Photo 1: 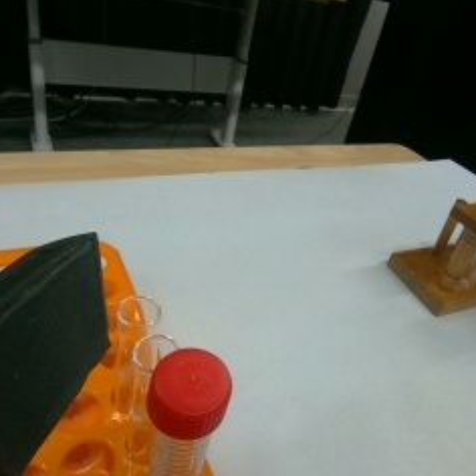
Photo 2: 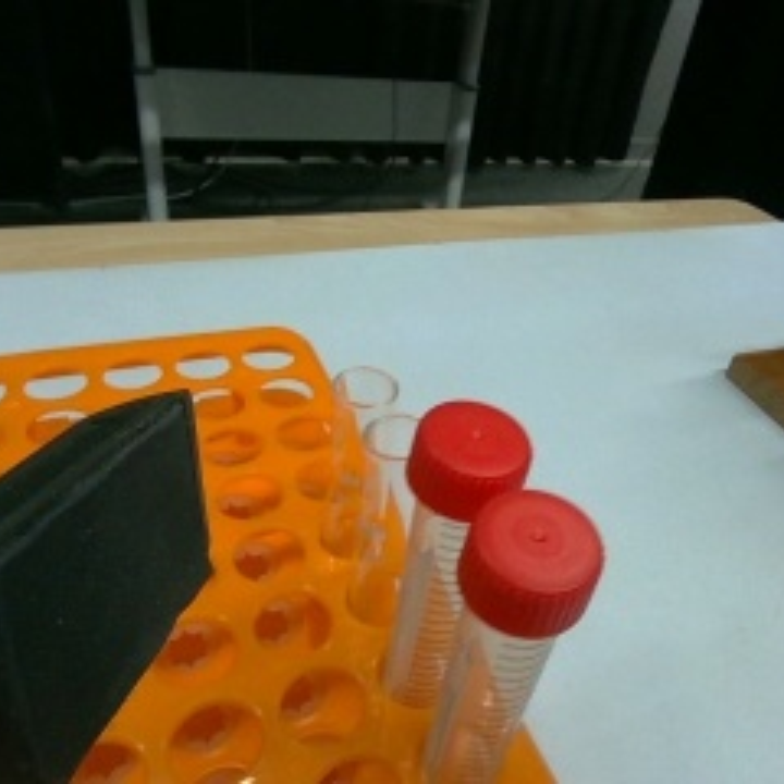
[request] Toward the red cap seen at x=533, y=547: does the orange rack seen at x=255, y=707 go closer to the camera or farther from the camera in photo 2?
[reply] closer
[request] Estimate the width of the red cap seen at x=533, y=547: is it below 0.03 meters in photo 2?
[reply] yes
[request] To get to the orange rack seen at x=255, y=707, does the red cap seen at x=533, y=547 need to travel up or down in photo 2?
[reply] down
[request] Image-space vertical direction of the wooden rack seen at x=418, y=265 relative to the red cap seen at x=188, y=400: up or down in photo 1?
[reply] up
